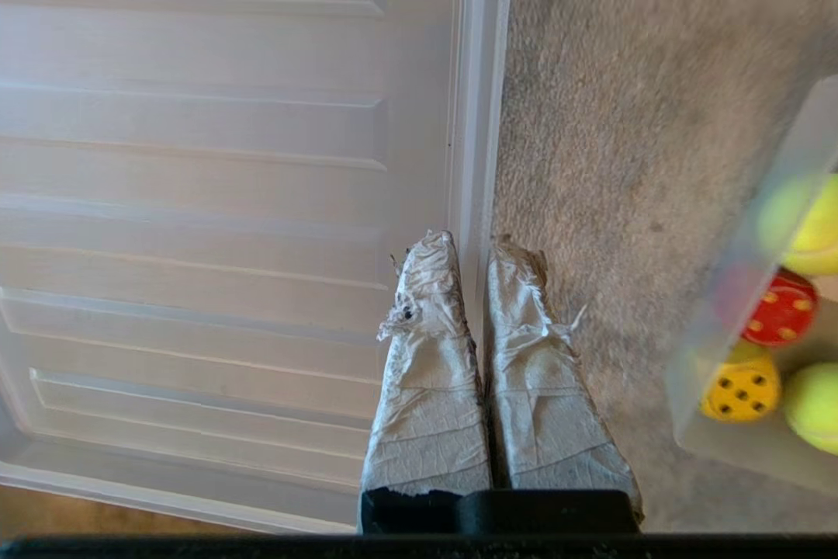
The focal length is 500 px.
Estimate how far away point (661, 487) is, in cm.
44.9
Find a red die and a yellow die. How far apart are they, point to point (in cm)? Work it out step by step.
Red die: at (781, 319), depth ≈ 33.0 cm
Yellow die: at (739, 401), depth ≈ 35.6 cm
Offset in the image plane ≈ 6.2 cm
Depth offset = 35.6 - 33.0 = 2.6 cm
Straight-line distance = sqrt(offset in the image plane^2 + depth offset^2) = sqrt(6.2^2 + 2.6^2) = 6.7 cm
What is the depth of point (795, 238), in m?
0.307
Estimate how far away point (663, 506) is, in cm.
45.5
